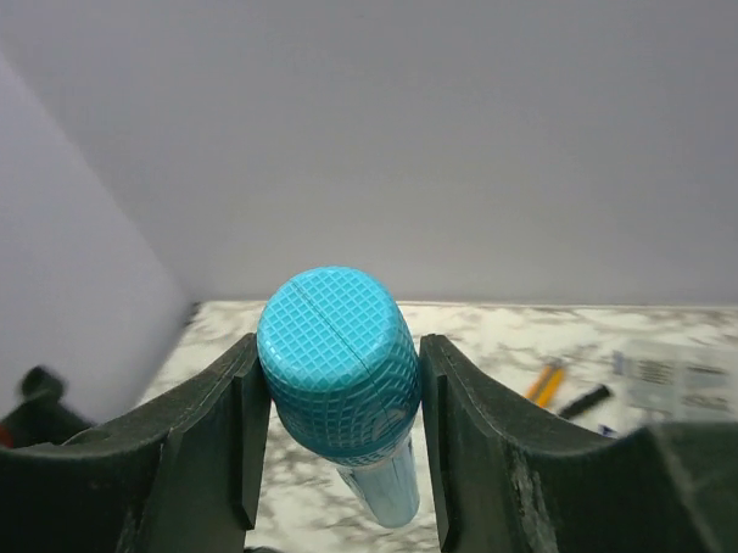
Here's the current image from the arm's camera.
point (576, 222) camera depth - 695 mm.
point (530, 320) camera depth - 795 mm.
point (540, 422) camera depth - 79 mm.
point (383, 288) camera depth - 126 mm.
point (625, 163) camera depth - 615 mm.
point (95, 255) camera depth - 868 mm.
